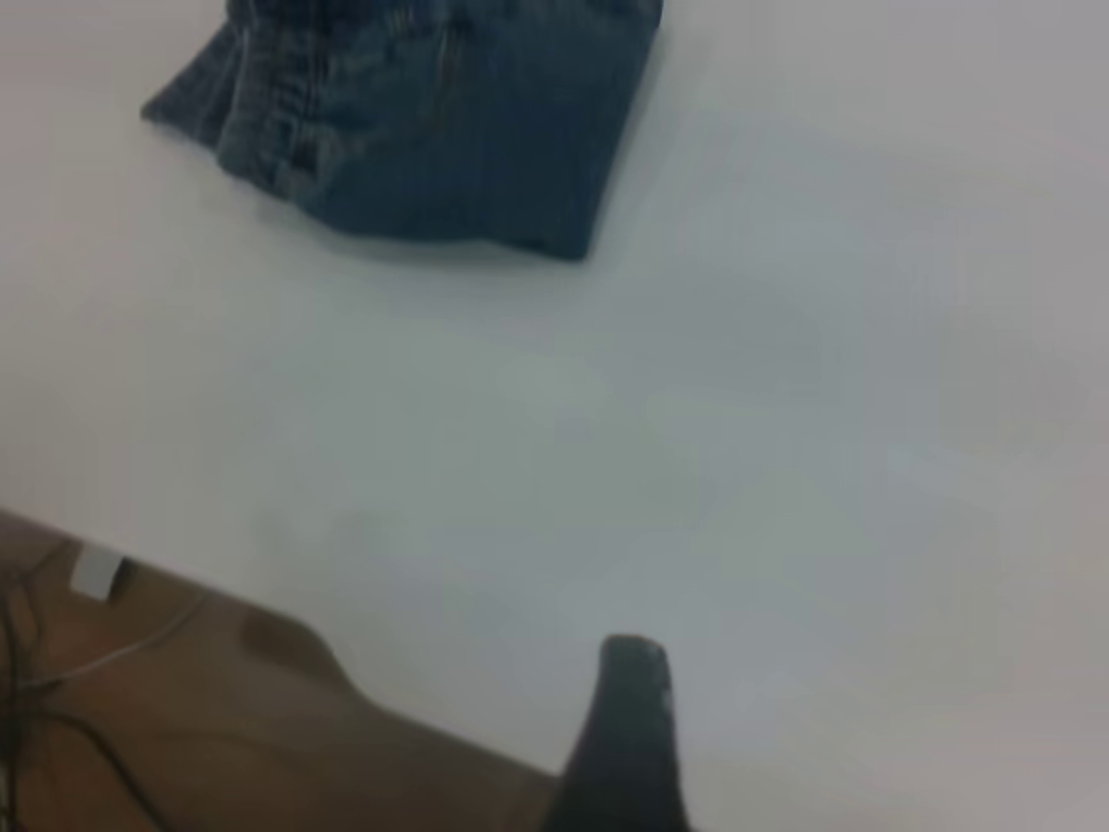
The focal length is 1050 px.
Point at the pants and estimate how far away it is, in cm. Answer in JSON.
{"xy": [453, 123], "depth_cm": 56.9}
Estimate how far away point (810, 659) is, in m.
0.488
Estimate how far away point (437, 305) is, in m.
0.579
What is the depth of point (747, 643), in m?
0.494
